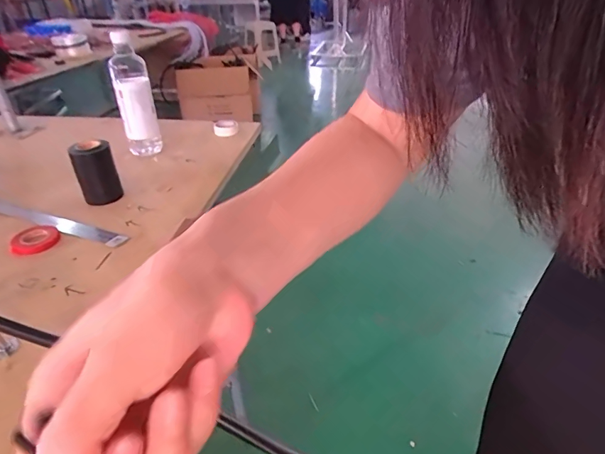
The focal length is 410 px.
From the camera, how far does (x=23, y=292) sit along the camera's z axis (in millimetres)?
496

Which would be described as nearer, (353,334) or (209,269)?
(209,269)

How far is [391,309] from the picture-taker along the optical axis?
5.199 ft

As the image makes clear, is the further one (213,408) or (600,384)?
(600,384)

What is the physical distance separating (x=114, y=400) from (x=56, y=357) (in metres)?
0.041

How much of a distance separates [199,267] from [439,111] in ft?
0.794

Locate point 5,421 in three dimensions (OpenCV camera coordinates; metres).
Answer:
(-0.258, 0.169, 0.359)

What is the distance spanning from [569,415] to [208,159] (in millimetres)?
701

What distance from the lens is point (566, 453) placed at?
44.8 cm

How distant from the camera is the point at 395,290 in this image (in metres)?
1.597

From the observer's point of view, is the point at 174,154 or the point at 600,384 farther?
the point at 174,154

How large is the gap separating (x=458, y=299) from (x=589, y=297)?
1230 millimetres

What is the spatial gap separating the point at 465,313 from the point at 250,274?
5.362ft

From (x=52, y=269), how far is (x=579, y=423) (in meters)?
0.660

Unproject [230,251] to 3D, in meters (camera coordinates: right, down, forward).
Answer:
(-0.035, 0.012, 0.200)

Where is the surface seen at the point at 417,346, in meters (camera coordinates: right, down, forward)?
(0.446, 0.463, 1.599)

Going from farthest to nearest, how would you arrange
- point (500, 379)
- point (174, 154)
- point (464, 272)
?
point (464, 272) > point (174, 154) > point (500, 379)

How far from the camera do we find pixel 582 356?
1.551ft

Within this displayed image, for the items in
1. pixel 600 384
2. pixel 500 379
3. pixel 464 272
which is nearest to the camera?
pixel 600 384

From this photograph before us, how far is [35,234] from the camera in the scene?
59.7 centimetres

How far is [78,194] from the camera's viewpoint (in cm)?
87.6

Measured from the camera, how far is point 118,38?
2.434ft

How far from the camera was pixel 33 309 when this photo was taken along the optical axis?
1.532 feet
